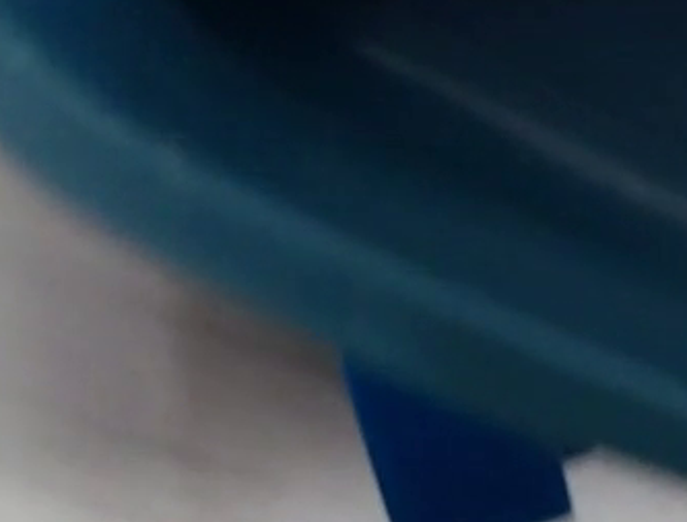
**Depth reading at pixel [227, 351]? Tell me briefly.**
11.4 cm, roughly.

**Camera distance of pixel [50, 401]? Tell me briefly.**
Roughly 11.5 cm.

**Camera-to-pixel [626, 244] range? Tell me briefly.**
10.5 cm, roughly.

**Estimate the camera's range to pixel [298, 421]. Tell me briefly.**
The depth is 11.6 cm.

